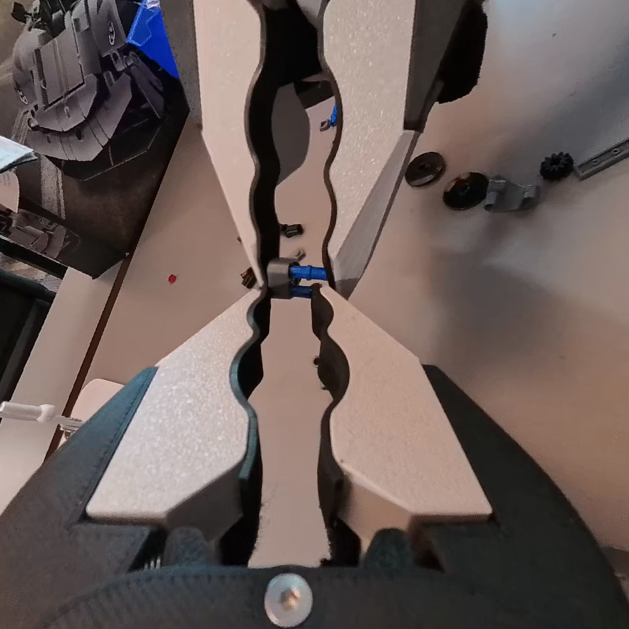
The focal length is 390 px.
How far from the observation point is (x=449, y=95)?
14.0 centimetres

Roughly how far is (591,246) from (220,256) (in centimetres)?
25.9

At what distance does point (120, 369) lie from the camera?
35.9cm

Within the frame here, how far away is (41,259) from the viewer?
1.709 meters

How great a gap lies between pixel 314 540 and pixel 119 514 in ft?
0.535

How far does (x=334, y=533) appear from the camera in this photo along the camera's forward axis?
19.1cm

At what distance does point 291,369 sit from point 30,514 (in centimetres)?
19.1

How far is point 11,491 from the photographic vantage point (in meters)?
0.390

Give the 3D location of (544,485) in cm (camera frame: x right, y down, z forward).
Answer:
(3.9, 3.0, 6.8)

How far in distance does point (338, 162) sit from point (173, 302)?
269 mm

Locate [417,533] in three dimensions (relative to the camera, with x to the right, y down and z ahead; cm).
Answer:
(1.6, 3.5, 6.2)

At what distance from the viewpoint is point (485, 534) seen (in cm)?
6.0

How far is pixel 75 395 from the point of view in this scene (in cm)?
39.0

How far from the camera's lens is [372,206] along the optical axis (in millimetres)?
128

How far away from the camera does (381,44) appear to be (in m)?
0.110

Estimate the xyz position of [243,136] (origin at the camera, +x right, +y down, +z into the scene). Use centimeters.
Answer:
(-2.5, -6.0, 13.3)

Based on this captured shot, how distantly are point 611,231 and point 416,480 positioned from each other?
0.561ft
